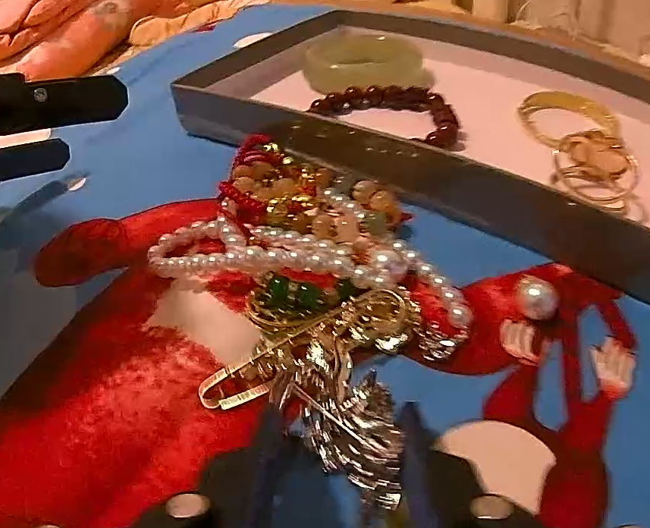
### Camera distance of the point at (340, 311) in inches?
5.9

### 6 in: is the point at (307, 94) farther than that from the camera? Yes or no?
Yes.

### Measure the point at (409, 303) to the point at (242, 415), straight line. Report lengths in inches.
2.5

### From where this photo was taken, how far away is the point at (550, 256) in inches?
6.5

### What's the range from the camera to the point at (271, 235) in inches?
7.1

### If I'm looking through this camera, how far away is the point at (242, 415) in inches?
5.3

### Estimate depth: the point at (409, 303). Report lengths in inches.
5.9

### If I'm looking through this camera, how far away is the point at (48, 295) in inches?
7.2

